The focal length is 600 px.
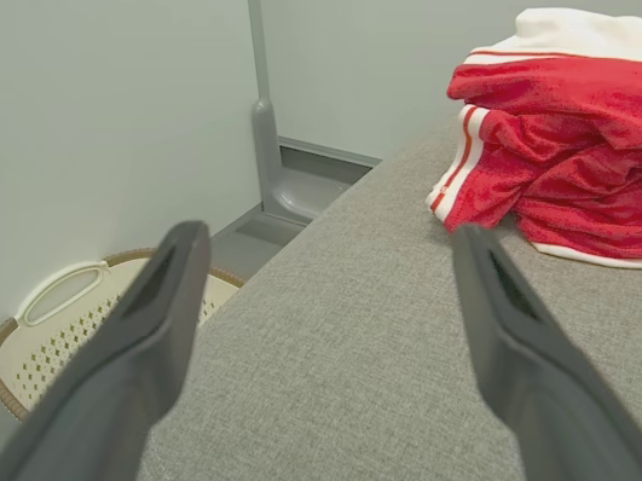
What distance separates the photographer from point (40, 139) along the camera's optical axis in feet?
1.90

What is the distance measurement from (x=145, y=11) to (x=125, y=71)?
0.07m

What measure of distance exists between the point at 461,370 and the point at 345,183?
0.85 metres

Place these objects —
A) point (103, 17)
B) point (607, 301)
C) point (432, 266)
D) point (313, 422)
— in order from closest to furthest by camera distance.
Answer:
point (313, 422), point (607, 301), point (432, 266), point (103, 17)

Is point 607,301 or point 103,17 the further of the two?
point 103,17

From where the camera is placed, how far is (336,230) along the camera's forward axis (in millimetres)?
391

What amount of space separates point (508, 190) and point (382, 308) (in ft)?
0.33

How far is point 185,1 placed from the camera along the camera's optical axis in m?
0.68

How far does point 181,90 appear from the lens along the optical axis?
2.345 ft

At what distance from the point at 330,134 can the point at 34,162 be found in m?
0.59

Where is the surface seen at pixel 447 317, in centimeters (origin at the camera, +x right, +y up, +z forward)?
(6.5, -3.9, 30.5)

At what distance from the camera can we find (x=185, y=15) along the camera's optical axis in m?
0.68

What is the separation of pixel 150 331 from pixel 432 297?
25.1cm

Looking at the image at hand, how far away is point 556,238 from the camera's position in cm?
33.2

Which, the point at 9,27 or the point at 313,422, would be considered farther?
the point at 9,27

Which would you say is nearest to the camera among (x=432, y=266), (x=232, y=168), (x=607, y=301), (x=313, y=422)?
(x=313, y=422)

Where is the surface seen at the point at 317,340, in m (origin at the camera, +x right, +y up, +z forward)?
(-0.002, -0.051, 0.306)

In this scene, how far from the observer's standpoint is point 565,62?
33.7 cm

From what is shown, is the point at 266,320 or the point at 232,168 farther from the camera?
the point at 232,168

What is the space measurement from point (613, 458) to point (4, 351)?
642mm

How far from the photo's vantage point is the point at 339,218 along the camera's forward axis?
406 mm

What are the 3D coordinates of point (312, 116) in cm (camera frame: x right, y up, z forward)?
(-1.5, 22.6, 106.8)

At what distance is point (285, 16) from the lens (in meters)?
0.99
